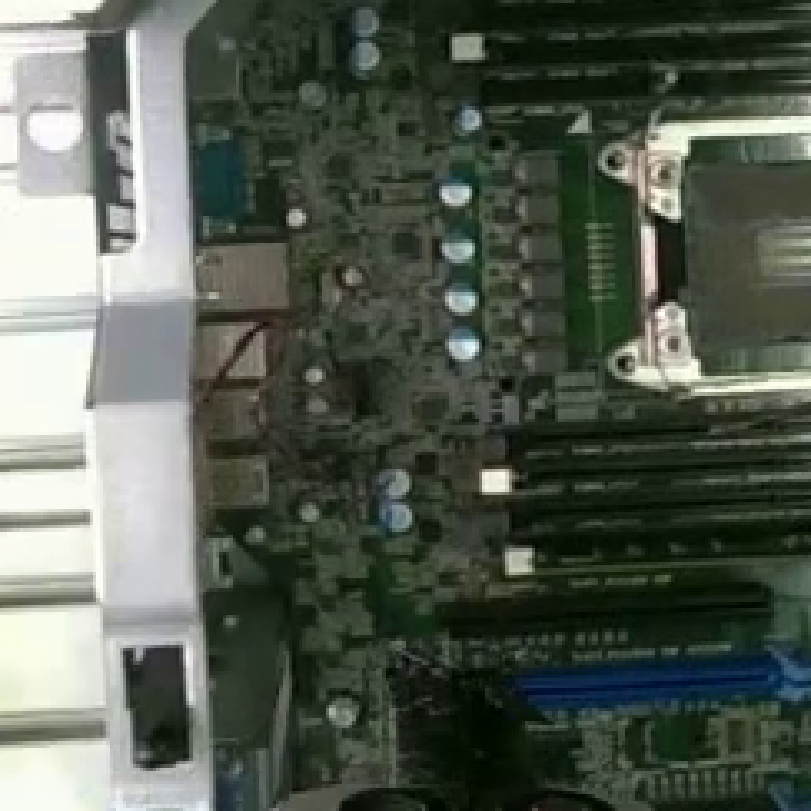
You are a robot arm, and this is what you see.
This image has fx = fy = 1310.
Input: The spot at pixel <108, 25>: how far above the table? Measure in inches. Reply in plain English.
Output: Its height is 6.1 inches.
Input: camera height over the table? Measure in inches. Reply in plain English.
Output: The camera is at 14.8 inches.
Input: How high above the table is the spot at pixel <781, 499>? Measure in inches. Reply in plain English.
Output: Its height is 0.7 inches.
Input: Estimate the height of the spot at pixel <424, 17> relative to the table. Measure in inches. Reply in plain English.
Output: It's 0.8 inches up.
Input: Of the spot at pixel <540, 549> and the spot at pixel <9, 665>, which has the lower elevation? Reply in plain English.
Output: It's the spot at pixel <9, 665>.
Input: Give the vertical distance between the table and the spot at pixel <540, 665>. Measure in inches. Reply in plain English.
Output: It's 0.7 inches up.
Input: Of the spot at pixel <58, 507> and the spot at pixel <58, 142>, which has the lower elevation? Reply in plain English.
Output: The spot at pixel <58, 507> is lower.
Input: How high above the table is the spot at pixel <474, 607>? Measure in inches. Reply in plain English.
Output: It's 0.7 inches up.
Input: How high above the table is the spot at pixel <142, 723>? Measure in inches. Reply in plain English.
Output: It's 6.6 inches up.
